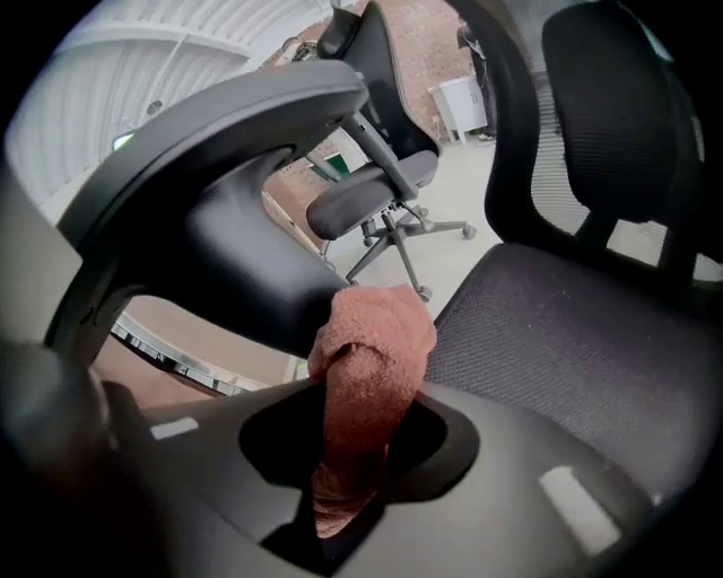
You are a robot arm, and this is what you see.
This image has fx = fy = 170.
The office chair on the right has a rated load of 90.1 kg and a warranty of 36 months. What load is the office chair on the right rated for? The chair on the right is rated for 90.1 kg.
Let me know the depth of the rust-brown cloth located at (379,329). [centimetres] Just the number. 6.4
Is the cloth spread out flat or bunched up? Bunched up
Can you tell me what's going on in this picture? A fisheye view shows a rust-brown cloth bunched up in front of a gripper, with black office chairs on a pale floor behind it.
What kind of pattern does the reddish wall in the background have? A brick pattern
